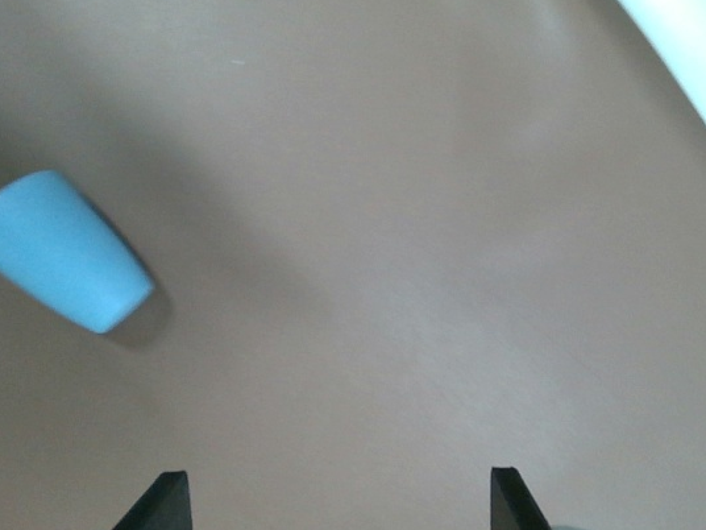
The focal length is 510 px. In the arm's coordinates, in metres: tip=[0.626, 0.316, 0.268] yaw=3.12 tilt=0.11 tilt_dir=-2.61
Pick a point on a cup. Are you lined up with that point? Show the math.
Cup: at (55, 249)
Where the gripper would land: (329, 345)
Error right in the image ≈ -0.176 m
Error up in the image ≈ 0.078 m
Image right, in the arm's axes = (cos(yaw), sin(yaw)) = (cos(3.12), sin(3.12)) = (-1.000, 0.022)
Image up, in the arm's axes = (-sin(yaw), cos(yaw)) = (-0.022, -1.000)
Move = error right · image right + error up · image up = -0.176 · (-1.000, 0.022) + 0.078 · (-0.022, -1.000) = (0.174, -0.082) m
New position = tip + move = (0.626, 0.316) + (0.174, -0.082) = (0.800, 0.234) m
Distance to move = √(0.174² + (-0.082)²) = 0.192 m
Lined up (within 0.02 m)? 0.192 ≥ 0.02, so no
